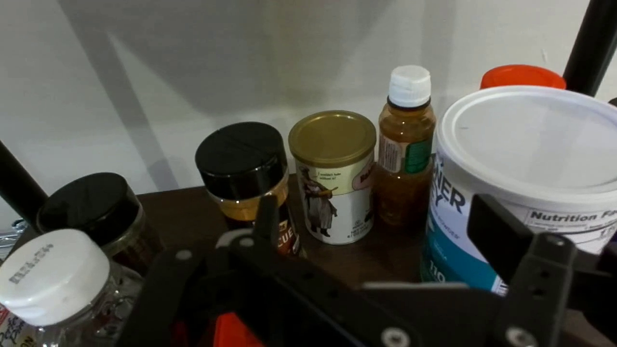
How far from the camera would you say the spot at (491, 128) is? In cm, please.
Approximately 20 cm
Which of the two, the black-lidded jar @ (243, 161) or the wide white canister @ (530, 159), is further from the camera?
The black-lidded jar
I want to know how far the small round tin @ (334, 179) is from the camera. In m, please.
Approximately 0.27 m
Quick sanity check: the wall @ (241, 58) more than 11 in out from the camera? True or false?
True
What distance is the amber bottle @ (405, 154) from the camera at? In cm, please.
Approximately 28 cm
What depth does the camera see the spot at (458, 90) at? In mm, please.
Approximately 480 mm
